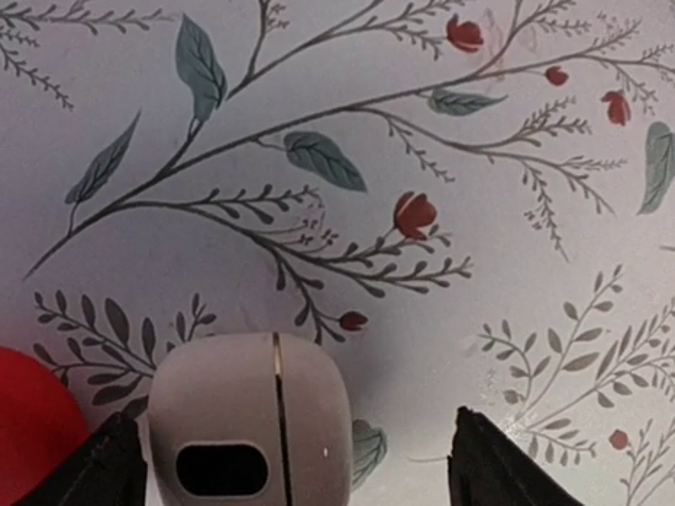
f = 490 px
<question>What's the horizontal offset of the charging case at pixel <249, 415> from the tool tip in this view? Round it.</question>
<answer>0.01 m to the left.</answer>
